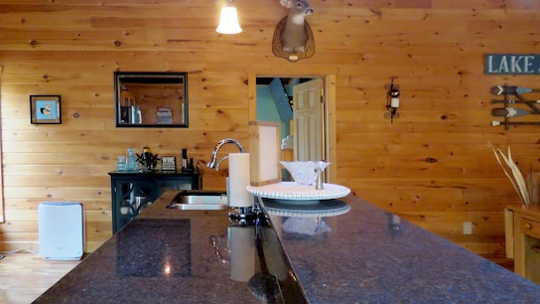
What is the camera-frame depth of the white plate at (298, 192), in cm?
175.1
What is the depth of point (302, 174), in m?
1.961
